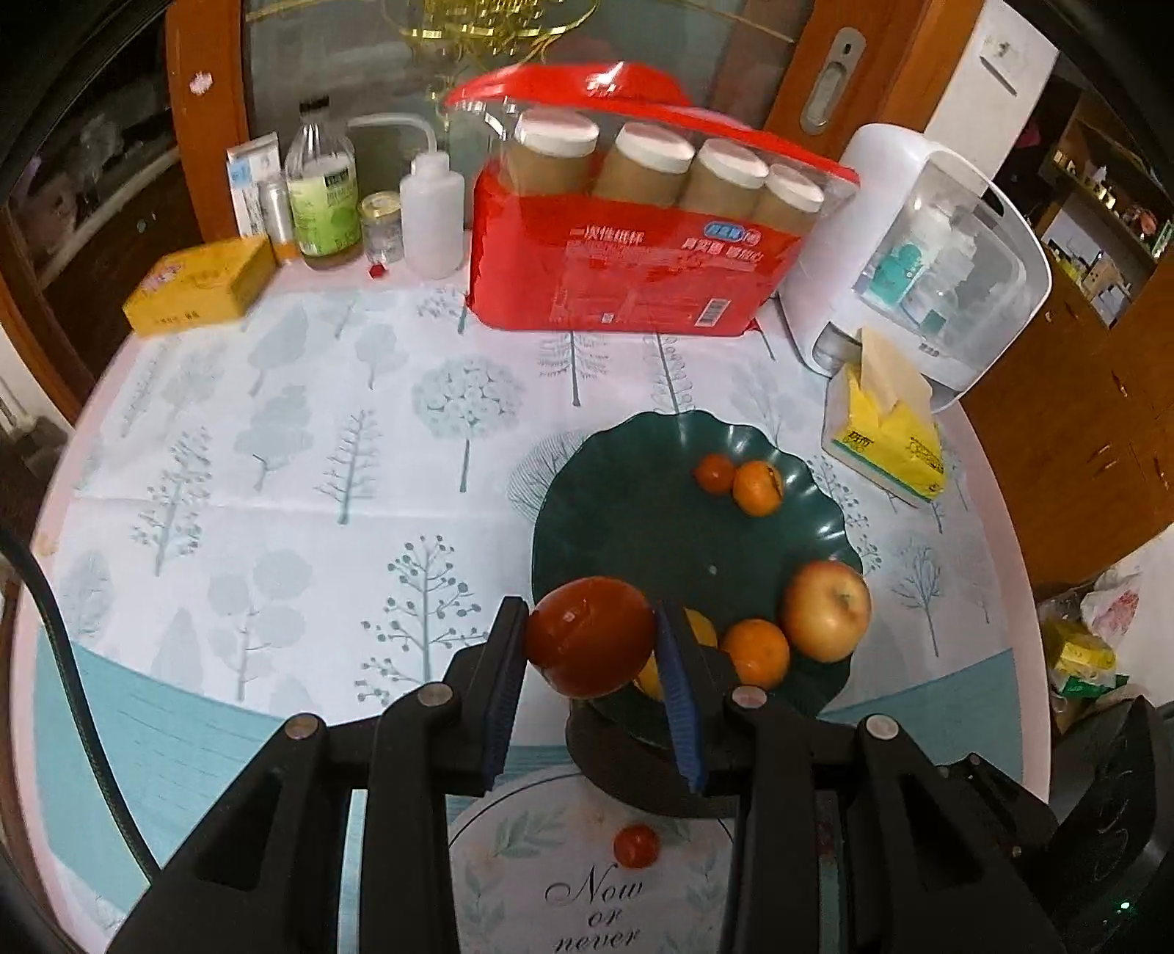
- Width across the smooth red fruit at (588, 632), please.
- Approximately 3.4 centimeters
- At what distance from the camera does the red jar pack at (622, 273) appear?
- Approximately 32.5 centimeters
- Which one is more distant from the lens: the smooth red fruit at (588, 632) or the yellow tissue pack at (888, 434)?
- The yellow tissue pack
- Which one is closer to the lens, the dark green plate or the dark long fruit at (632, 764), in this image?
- The dark long fruit
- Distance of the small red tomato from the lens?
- Approximately 19.2 centimeters
